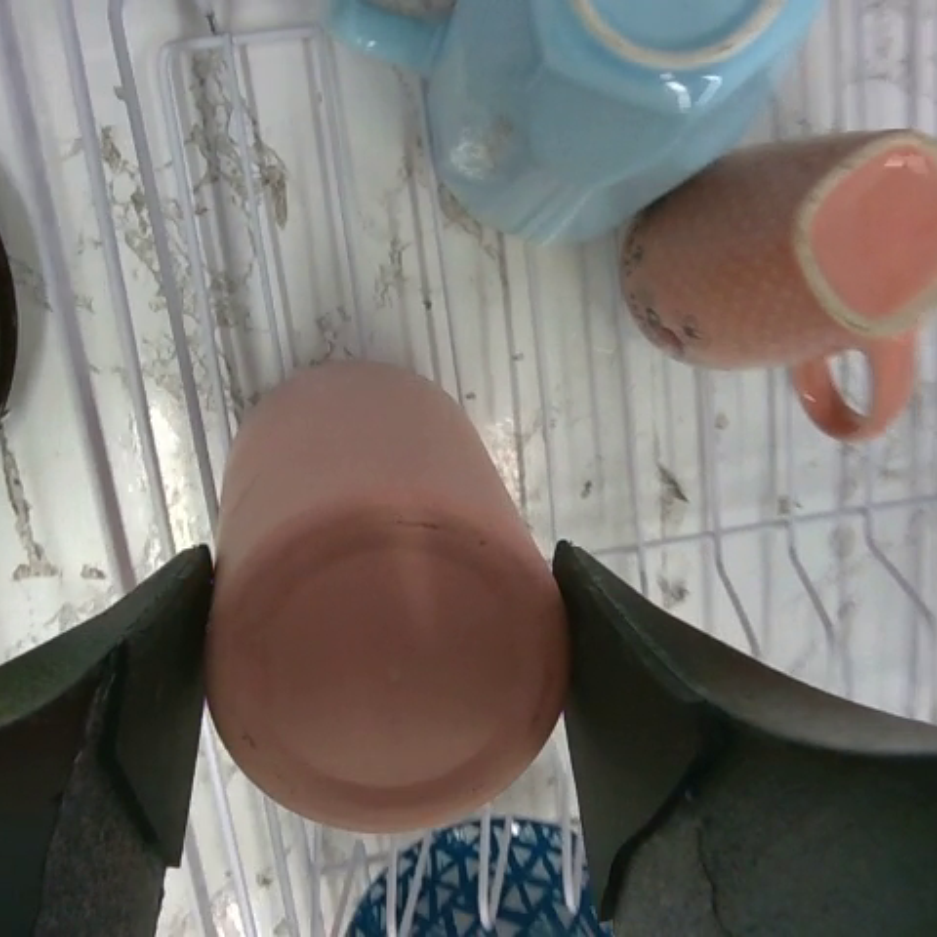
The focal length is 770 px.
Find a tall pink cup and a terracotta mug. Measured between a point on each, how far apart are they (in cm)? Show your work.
Tall pink cup: at (387, 625), depth: about 11.8 cm
Terracotta mug: at (777, 254), depth: about 18.2 cm
Gap in the image plane: about 12.0 cm
Depth gap = 18.2 - 11.8 = 6.4 cm
Total distance = sqrt(gap in the image plane^2 + depth gap^2) = sqrt(12.0^2 + 6.4^2) = 13.6 cm
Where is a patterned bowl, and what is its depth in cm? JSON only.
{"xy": [485, 889], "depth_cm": 29.3}
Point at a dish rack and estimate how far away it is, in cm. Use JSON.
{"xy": [934, 547], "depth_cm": 32.0}
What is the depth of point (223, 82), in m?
0.256
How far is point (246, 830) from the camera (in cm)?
31.1
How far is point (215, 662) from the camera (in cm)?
11.9
